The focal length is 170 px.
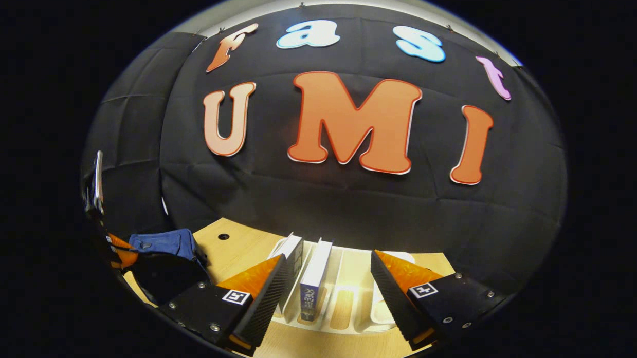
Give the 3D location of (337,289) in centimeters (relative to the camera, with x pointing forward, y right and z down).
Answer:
(37.8, 5.4, 37.1)

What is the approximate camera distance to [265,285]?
0.09 m

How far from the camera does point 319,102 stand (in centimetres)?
38.7

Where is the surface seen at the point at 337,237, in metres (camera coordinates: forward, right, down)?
(0.568, 0.070, 0.245)

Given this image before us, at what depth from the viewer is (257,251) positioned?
1.799 ft

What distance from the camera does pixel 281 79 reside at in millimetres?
395

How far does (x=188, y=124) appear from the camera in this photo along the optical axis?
48.4 cm

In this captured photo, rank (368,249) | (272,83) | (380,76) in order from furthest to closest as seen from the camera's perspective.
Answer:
(368,249) → (272,83) → (380,76)

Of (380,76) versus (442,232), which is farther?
(442,232)

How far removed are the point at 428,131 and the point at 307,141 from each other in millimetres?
332

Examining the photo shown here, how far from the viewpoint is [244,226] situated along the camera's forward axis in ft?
2.37

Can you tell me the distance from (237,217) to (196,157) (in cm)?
35.9

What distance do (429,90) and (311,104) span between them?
334mm

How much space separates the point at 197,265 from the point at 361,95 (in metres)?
0.70

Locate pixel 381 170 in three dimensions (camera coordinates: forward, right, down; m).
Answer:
(0.414, 0.168, -0.025)

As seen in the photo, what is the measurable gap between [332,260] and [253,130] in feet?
1.58

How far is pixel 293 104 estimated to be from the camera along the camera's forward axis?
0.41 meters

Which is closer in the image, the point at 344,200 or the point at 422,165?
the point at 422,165

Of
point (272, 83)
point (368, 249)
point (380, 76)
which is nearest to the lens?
point (380, 76)

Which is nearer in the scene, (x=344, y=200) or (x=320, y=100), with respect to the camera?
(x=320, y=100)

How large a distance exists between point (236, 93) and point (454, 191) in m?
0.80

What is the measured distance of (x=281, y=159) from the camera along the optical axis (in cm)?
48.2

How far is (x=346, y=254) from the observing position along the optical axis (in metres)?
0.36
